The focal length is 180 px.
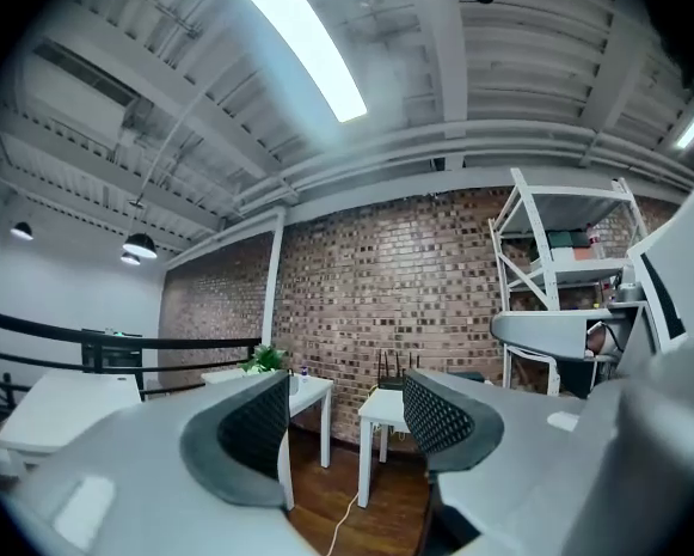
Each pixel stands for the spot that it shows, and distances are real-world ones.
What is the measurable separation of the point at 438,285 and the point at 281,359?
1241 millimetres

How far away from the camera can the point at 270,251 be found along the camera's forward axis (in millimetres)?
2176

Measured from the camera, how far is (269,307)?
1755 mm

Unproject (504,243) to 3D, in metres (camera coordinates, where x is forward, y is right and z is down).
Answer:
(1.163, 1.265, -0.289)

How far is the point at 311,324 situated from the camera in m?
1.674

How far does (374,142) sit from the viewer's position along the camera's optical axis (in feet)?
4.070

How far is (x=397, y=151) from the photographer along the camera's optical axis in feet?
4.289

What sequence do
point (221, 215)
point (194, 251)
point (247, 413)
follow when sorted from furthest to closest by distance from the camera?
point (194, 251), point (221, 215), point (247, 413)

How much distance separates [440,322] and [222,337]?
2.722m

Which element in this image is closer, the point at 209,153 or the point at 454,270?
the point at 454,270

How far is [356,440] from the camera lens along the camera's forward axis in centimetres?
123.4

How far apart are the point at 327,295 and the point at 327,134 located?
1595 millimetres

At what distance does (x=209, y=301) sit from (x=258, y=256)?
1320 mm

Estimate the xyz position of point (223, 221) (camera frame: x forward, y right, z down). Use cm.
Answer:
(289.8, -225.8, -104.3)

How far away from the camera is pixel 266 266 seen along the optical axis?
2141 millimetres

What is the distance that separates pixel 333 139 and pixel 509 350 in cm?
237.3

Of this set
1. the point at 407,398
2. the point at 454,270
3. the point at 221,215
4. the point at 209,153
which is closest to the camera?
the point at 407,398

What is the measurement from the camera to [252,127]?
137.7cm

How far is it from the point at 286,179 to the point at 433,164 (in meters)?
1.550

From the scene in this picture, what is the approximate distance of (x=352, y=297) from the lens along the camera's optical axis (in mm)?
1574

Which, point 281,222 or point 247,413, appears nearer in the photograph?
point 247,413

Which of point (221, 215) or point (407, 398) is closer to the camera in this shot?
point (407, 398)

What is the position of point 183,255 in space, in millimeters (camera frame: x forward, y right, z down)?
(3241, -3657, -533)
